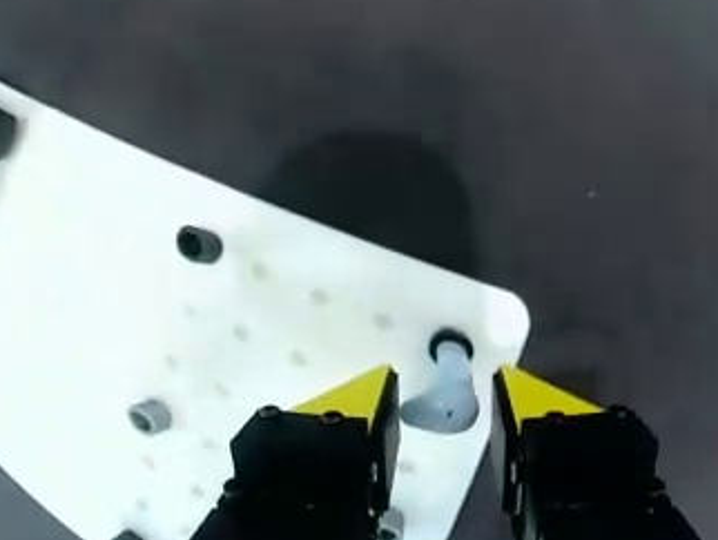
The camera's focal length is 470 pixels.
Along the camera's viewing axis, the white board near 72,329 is 152 millimetres out.
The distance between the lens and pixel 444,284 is 130 millimetres.
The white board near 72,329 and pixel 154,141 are 75 millimetres apart.
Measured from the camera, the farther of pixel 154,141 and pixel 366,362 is pixel 154,141.
